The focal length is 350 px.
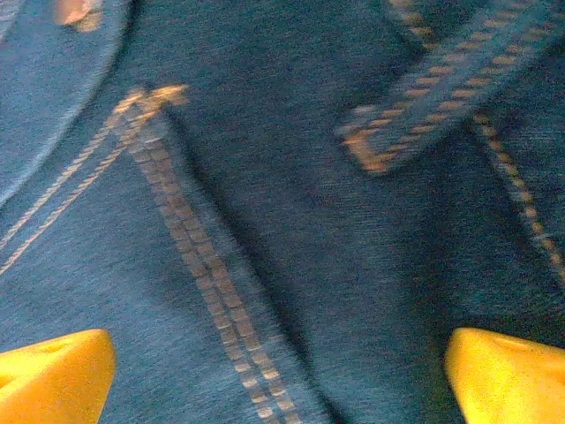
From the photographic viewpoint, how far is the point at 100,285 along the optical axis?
0.424ft

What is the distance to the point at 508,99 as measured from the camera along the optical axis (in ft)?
0.254

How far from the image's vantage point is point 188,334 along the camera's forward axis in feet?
0.380

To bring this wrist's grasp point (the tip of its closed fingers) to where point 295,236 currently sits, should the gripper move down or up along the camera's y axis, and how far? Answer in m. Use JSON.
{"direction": "up", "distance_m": 0.029}

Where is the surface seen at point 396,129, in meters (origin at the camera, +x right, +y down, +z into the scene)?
(0.028, -0.021, 0.085)

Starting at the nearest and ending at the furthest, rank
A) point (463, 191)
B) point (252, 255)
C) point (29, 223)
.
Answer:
1. point (463, 191)
2. point (252, 255)
3. point (29, 223)

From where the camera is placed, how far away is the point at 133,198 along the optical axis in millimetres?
119

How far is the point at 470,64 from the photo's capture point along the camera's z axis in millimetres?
77

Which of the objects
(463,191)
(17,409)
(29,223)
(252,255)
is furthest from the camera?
(29,223)

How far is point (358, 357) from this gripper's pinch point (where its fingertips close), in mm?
21

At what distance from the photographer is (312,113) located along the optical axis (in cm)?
9.3

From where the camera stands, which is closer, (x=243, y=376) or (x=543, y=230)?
(x=543, y=230)

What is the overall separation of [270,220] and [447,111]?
5.4 centimetres

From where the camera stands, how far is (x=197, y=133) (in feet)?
0.348

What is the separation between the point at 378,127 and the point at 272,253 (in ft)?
0.152

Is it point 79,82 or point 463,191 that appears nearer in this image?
point 463,191

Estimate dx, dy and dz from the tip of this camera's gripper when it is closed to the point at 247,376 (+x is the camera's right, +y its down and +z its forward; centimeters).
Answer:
(-1.2, 1.6, 1.7)

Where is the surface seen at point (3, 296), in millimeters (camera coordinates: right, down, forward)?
(-125, 36, 154)

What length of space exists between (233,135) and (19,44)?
9.0 centimetres

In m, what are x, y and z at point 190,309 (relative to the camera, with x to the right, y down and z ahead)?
(-0.031, 0.031, 0.115)

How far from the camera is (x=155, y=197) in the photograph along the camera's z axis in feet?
0.378

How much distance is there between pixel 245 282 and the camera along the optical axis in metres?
0.109

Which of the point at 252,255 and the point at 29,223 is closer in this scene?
the point at 252,255

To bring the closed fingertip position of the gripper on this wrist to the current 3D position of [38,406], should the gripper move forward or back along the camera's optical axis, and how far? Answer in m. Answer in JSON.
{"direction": "back", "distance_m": 0.027}

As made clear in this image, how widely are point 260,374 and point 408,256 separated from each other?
5.9 centimetres

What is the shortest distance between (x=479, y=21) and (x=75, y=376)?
0.393ft
